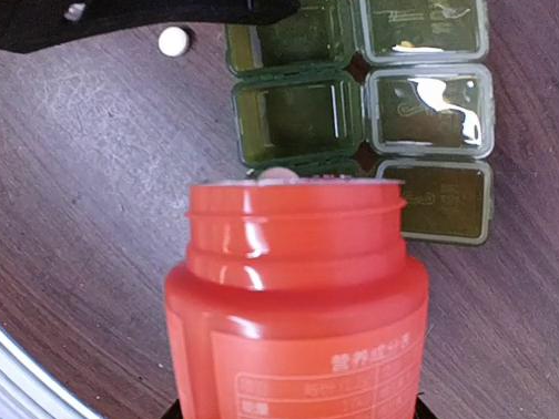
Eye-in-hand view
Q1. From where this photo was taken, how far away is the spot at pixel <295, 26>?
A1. Around 11.2 centimetres

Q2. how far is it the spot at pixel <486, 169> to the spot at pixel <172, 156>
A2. Around 11.5 centimetres

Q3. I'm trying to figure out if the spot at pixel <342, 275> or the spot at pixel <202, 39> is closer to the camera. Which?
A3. The spot at pixel <342, 275>

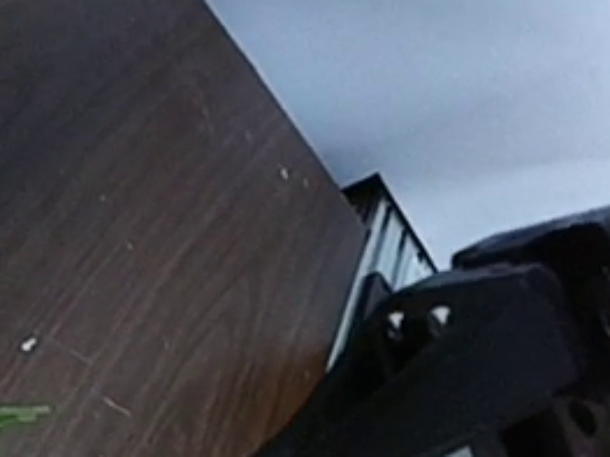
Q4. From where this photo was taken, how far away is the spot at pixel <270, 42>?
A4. Around 66.5 centimetres

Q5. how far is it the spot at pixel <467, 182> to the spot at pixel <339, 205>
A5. Around 12.4 centimetres

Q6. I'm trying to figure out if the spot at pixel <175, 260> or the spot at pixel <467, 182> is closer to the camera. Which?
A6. The spot at pixel <175, 260>

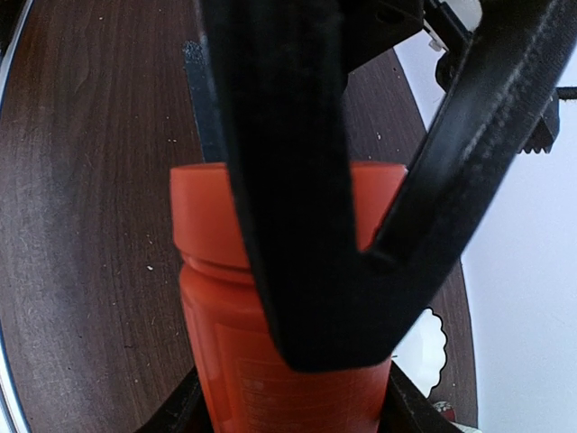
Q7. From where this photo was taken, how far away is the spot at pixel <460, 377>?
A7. Around 47.5 centimetres

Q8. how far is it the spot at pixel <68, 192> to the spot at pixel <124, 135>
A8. Around 8.1 centimetres

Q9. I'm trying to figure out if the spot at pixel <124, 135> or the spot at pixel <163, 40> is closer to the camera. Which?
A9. The spot at pixel <124, 135>

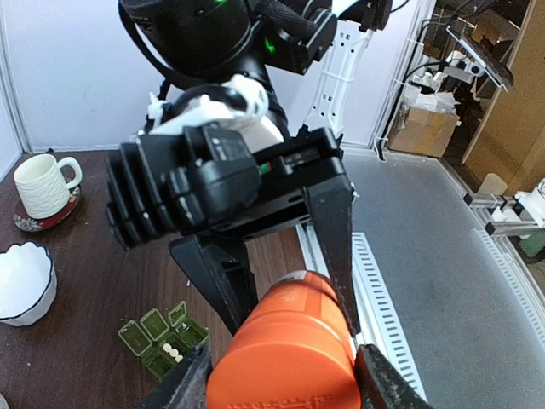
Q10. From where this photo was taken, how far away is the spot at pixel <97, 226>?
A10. Around 43.8 centimetres

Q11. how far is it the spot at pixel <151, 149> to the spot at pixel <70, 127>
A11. Around 79.7 centimetres

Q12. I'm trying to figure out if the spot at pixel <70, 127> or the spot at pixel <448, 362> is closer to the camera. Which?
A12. The spot at pixel <448, 362>

